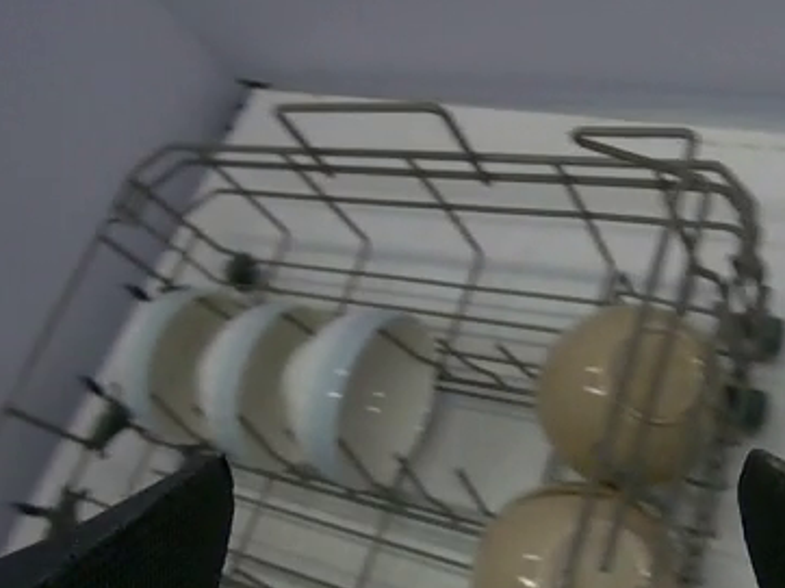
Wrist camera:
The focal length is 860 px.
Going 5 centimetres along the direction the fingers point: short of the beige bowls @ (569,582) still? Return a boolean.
true
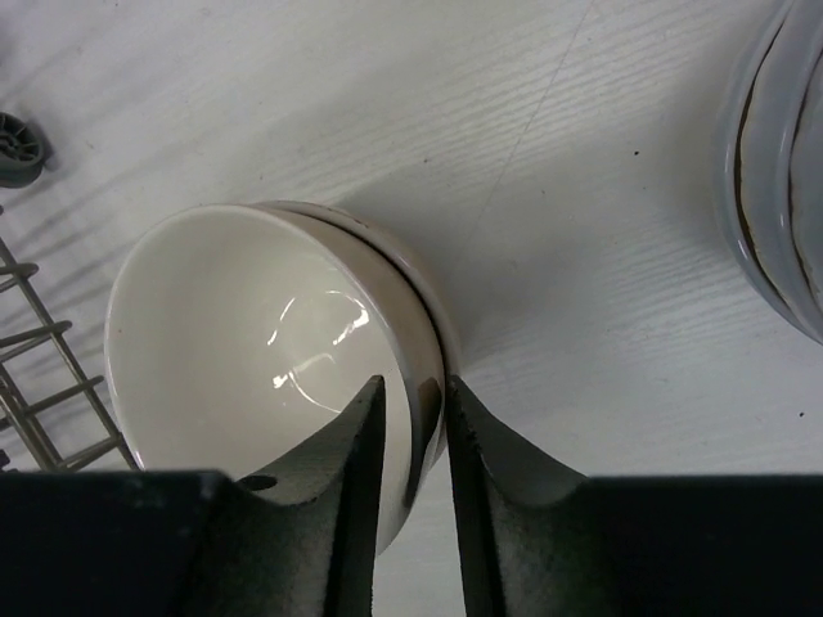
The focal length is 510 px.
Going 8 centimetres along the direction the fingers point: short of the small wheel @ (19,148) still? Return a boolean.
true
